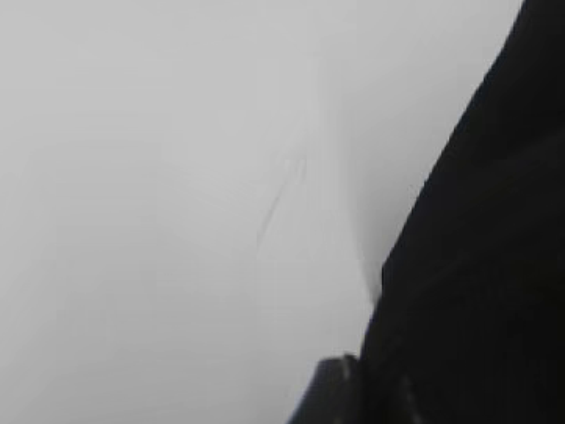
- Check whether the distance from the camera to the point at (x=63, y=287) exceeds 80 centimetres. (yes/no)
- no
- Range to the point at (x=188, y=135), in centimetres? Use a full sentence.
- The distance between the lens and the point at (x=188, y=135) is 35.3 centimetres.
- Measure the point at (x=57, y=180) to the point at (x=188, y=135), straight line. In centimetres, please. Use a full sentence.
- distance from the point at (x=57, y=180) to the point at (x=188, y=135) is roughly 5.9 centimetres
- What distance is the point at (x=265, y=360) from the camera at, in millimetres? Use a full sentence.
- The camera sees the point at (x=265, y=360) at a depth of 283 millimetres.
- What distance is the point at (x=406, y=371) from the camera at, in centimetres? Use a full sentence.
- In this image, the depth of the point at (x=406, y=371) is roughly 11.0 centimetres.
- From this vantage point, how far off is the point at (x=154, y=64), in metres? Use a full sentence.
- From the lens, the point at (x=154, y=64) is about 0.381 metres away.
